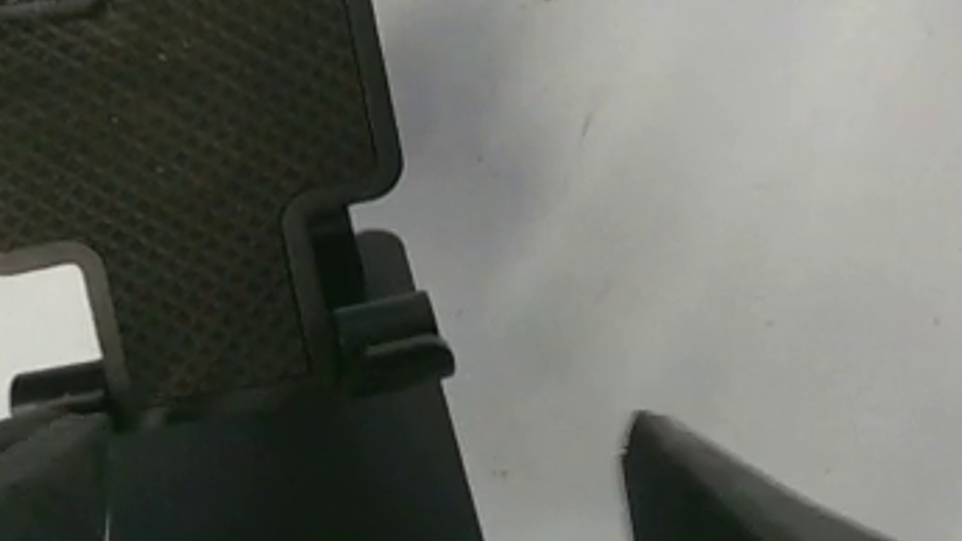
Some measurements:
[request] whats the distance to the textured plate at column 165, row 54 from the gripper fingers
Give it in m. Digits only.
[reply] 0.069
